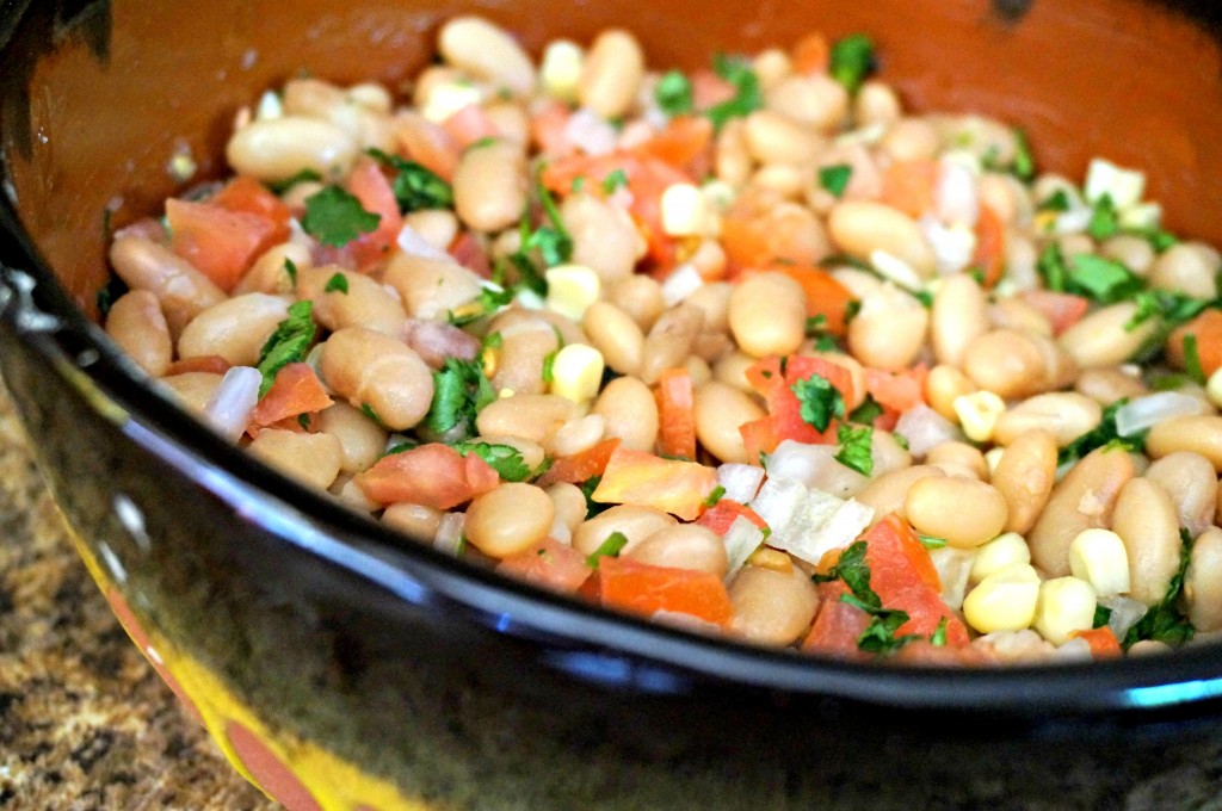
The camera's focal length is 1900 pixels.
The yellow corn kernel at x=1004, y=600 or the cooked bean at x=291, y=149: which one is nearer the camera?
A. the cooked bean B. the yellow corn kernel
B
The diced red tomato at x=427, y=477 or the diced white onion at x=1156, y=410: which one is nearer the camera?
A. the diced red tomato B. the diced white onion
A
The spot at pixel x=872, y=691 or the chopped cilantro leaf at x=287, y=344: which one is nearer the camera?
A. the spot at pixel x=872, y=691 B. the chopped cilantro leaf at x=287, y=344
A
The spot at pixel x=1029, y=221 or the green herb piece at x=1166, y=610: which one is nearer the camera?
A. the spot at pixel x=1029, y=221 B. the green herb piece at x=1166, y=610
B
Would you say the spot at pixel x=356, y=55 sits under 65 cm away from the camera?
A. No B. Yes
B
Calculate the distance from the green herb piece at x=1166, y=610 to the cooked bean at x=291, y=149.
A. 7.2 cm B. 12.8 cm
B
